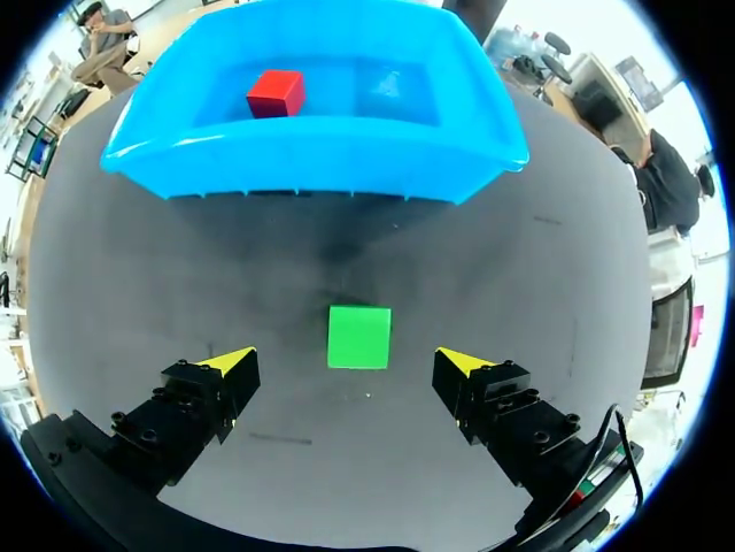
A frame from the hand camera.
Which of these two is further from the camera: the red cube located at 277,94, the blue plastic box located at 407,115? The blue plastic box
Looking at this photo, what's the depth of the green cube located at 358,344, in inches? 4.3 inches
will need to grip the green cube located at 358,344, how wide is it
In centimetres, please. 2.9 centimetres
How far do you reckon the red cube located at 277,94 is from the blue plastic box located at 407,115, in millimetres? 96 millimetres
